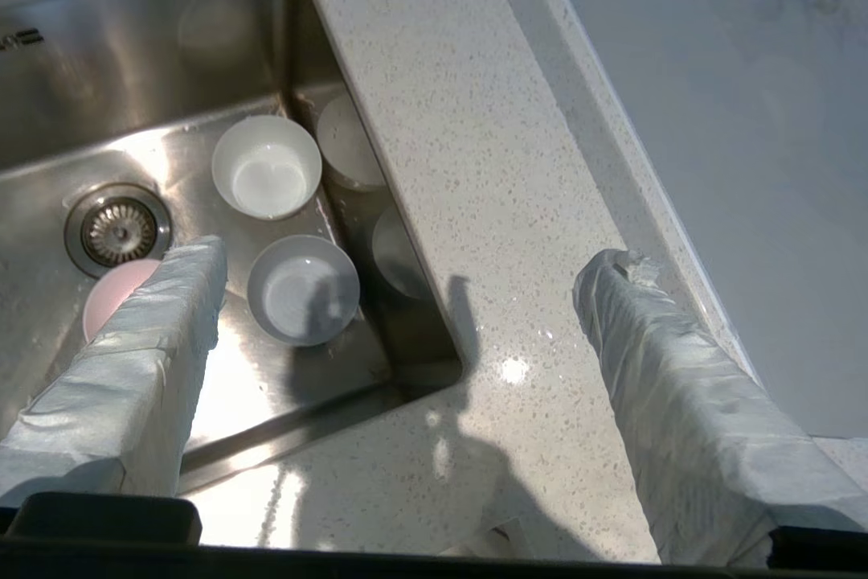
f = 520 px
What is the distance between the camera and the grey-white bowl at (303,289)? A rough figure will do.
~0.62 metres
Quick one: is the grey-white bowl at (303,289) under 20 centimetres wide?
Yes
